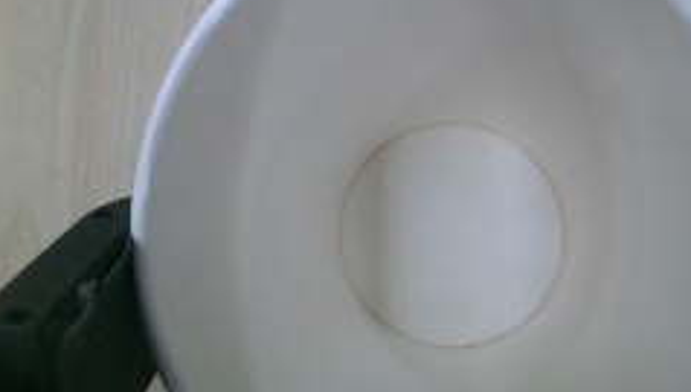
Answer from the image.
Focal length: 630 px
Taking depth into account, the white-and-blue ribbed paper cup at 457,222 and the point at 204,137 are 3in apart.
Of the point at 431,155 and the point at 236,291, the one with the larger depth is the point at 431,155.
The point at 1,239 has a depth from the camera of 7in.
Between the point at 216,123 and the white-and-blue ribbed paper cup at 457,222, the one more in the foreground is the point at 216,123.
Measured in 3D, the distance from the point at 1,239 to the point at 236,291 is 5in.
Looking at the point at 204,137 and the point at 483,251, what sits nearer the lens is the point at 204,137.
